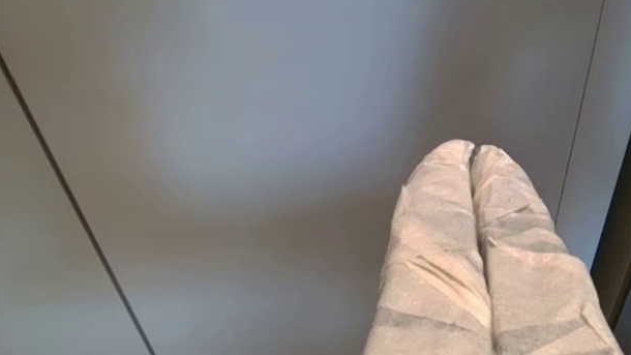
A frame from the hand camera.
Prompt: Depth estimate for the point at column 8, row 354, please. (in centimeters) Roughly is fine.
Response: 68 centimeters.

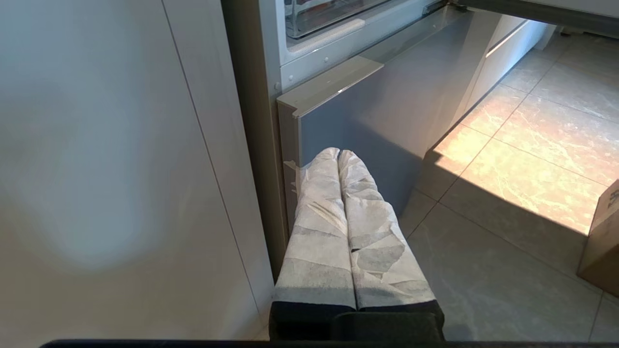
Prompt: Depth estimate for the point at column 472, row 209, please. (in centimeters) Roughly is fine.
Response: 134 centimeters.

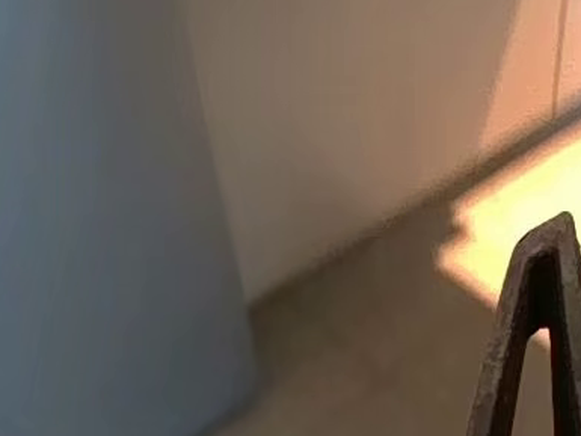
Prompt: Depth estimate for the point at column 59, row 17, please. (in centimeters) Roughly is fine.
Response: 84 centimeters.

